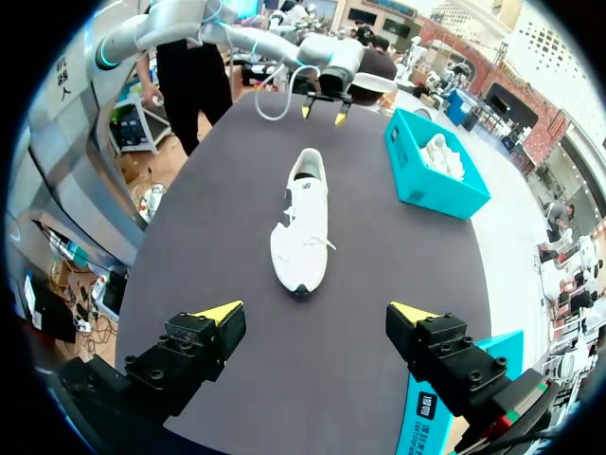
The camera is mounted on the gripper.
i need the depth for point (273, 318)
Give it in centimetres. 33.3 centimetres.
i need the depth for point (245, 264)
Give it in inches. 14.7 inches.
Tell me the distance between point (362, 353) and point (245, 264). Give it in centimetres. 28.5 centimetres.
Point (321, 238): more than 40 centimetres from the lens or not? No.
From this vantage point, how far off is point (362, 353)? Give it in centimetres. 32.4 centimetres.
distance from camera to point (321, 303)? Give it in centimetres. 36.2 centimetres.
